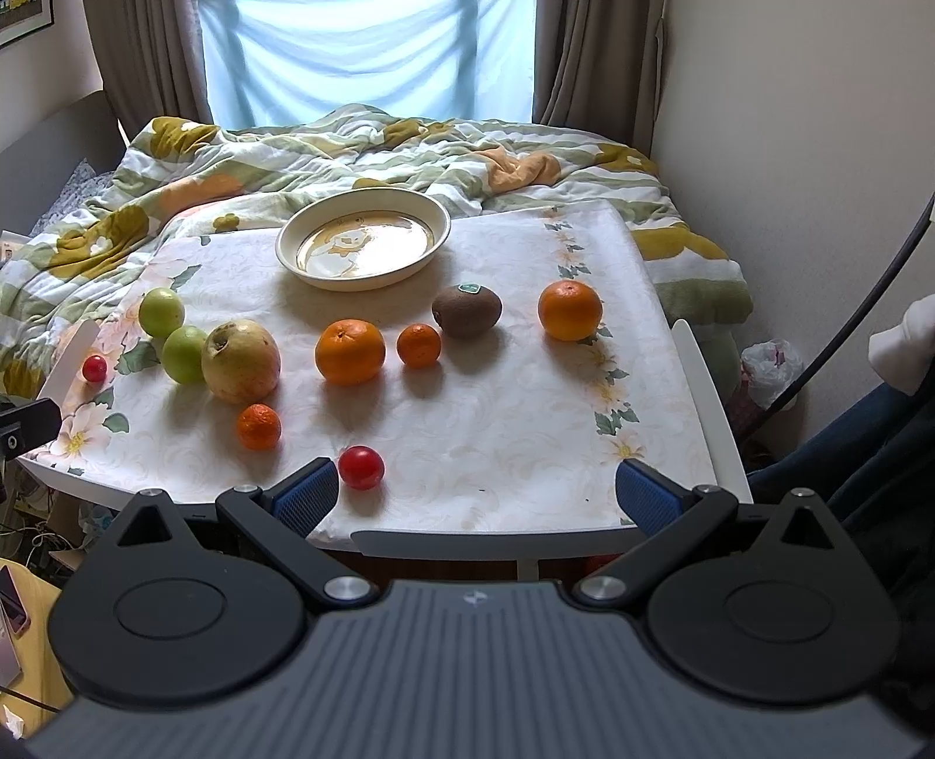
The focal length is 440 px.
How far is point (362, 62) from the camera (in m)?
1.311
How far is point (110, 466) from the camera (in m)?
0.277
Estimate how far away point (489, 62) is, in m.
1.351
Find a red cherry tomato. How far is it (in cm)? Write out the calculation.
Position in the image: (362, 467)
Edge pixels: (344, 451), (377, 484)
Size in pixels = √((377 - 344)² + (484 - 451)²) = 47 px
Actual size ≈ 3.2 cm
Depth = focal length · actual size / size in pixels = 440 · 3.2 / 47 = 30.0 cm
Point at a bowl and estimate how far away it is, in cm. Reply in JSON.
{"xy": [368, 238], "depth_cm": 48.8}
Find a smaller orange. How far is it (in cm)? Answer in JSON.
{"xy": [258, 422], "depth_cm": 29.2}
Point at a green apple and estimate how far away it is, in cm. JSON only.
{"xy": [160, 309], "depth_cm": 35.7}
